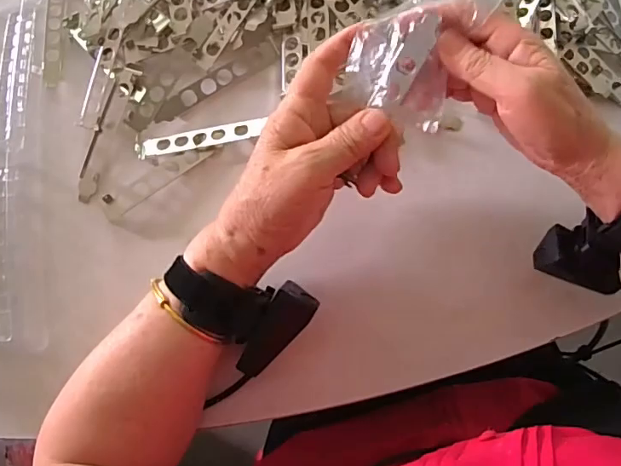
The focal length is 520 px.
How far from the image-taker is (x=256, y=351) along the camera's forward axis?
36.0cm

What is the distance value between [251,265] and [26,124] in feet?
0.859

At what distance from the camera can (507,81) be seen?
28.2 centimetres

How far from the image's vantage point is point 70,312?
393 mm

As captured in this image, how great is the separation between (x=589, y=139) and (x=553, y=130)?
0.087ft

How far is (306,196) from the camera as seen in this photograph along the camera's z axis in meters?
0.313

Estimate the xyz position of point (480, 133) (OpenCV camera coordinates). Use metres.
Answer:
(0.140, -0.079, 0.410)

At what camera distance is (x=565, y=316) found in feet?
1.306

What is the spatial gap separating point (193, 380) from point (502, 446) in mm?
201

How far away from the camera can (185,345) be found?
0.329m

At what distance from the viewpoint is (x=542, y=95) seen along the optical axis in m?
0.275

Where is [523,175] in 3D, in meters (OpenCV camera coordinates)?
(0.175, -0.043, 0.406)

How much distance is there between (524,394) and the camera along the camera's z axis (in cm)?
44.0

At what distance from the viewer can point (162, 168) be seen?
16.09 inches

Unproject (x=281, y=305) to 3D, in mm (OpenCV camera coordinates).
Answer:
(-20, 50, 355)
